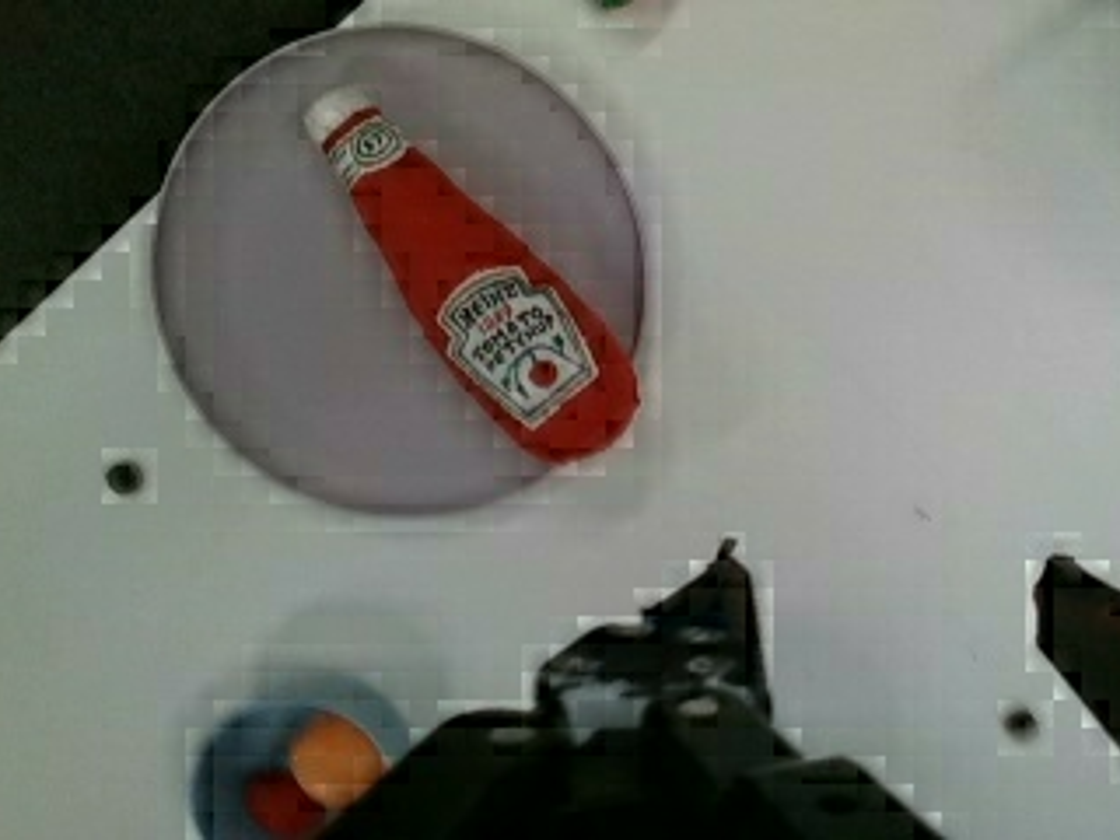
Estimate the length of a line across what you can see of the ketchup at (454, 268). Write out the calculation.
True size ≈ 20.8 cm
Edge pixels: (308, 109), (611, 440)
Apparent size = √((611 − 308)² + (440 − 109)²) = 449 px
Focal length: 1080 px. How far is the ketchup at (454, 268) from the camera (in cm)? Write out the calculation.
Distance = focal length × true size / apparent size = 1080 × 20.8 / 449 = 50.0 cm
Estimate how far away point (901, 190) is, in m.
0.535
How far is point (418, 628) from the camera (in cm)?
53.6
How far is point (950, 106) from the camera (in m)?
0.533
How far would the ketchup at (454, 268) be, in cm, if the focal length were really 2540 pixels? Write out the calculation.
Distance = focal length × true size / apparent size = 2540 × 20.8 / 449 = 117.7 cm
